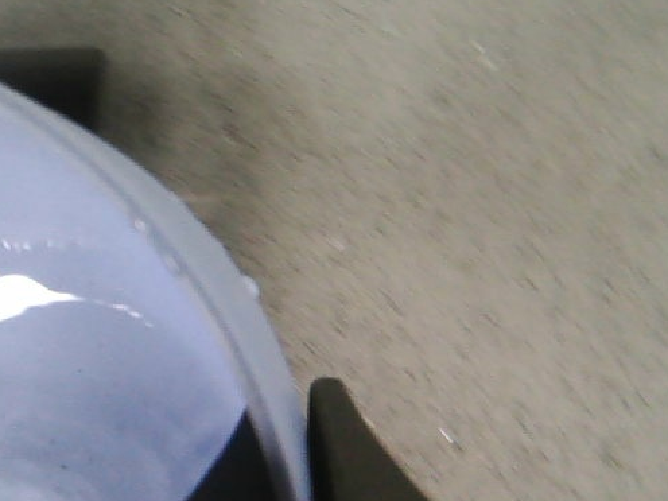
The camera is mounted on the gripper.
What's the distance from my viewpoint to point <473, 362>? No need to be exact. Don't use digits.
Three hundred sixteen millimetres.
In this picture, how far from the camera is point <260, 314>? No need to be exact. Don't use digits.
One hundred twenty-eight millimetres.
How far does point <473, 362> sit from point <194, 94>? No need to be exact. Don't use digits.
Two hundred three millimetres.
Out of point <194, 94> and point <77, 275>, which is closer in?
Point <77, 275>.
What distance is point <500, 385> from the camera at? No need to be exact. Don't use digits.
Three hundred twelve millimetres.
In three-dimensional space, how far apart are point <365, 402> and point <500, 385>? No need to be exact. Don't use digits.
Sixty-three millimetres.
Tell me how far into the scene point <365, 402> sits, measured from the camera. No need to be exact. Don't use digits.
Three hundred seventeen millimetres.
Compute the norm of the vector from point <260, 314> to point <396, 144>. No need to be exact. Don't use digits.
Two hundred thirty millimetres.
